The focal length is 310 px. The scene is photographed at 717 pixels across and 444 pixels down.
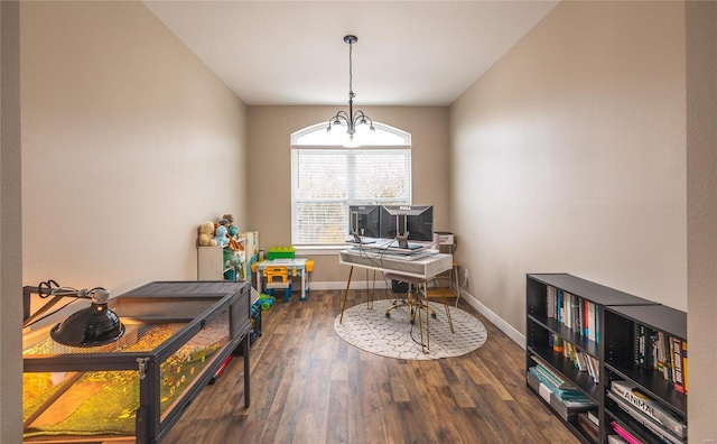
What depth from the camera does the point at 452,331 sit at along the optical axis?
3201 mm

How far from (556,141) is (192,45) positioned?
328 centimetres

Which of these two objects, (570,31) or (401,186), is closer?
(570,31)

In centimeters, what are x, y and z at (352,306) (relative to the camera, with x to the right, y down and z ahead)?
(-8, 110, 405)

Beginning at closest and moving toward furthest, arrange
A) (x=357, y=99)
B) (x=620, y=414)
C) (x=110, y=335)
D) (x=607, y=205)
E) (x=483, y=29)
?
(x=110, y=335) → (x=620, y=414) → (x=607, y=205) → (x=483, y=29) → (x=357, y=99)

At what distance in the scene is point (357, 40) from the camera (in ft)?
9.29

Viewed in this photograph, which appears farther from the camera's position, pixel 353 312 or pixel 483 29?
pixel 353 312

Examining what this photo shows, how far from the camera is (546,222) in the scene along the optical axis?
2502mm

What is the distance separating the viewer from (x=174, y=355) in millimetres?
1286

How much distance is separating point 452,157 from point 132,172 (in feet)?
13.0

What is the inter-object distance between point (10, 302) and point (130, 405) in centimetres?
65

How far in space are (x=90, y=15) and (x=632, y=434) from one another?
3.60 m

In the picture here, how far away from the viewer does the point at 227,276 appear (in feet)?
11.1

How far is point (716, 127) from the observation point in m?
0.80

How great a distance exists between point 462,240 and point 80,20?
4172 mm

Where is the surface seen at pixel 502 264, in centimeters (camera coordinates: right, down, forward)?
(149, 43, 321)

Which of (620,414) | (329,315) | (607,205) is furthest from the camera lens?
(329,315)

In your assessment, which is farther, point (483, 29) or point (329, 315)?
point (329, 315)

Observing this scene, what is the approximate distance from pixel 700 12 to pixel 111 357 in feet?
6.75

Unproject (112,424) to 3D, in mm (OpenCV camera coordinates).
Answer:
(-889, 731, 1123)

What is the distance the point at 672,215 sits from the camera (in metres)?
1.53

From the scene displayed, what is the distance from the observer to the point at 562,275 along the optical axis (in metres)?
2.24

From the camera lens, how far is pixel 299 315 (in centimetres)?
376
